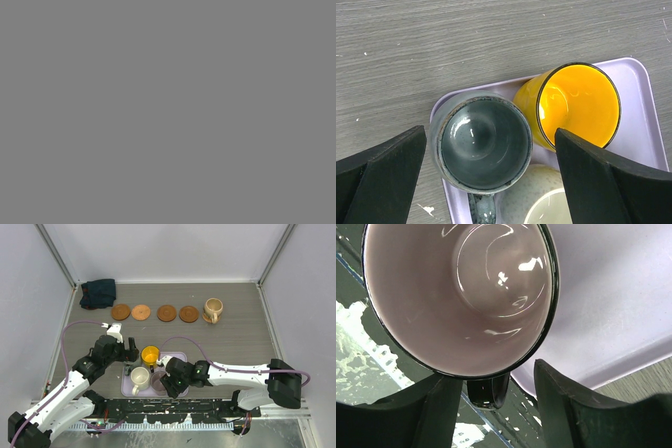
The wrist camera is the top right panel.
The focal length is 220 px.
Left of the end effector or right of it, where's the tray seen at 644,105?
Right.
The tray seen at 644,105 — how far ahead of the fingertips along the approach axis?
124 mm.
